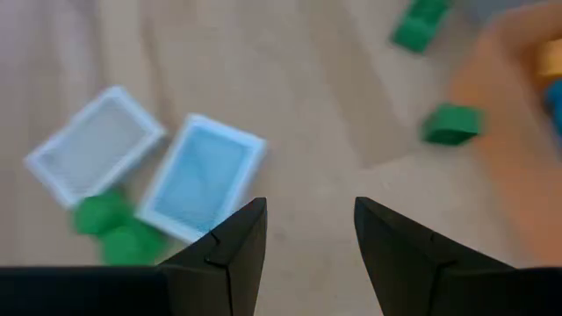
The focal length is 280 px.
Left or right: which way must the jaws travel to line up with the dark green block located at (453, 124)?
Right.
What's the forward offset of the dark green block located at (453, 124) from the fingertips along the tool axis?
4.2 inches.
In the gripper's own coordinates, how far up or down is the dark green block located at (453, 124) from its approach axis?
Up by 0.3 inches.
